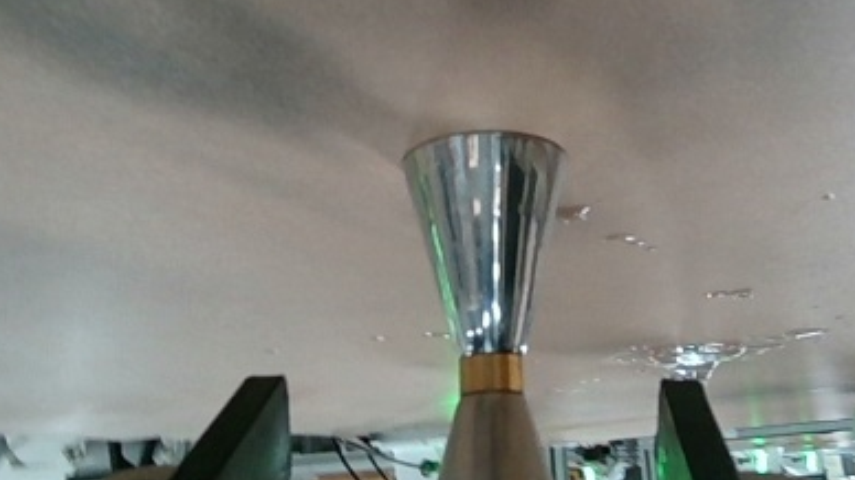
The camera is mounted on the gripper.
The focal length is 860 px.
[INFO] forward TCP travel left to the jigger at (485, 249) (millimeters): 34
[INFO] Up/down (gripper camera) from the gripper axis to the jigger at (485, 249): up
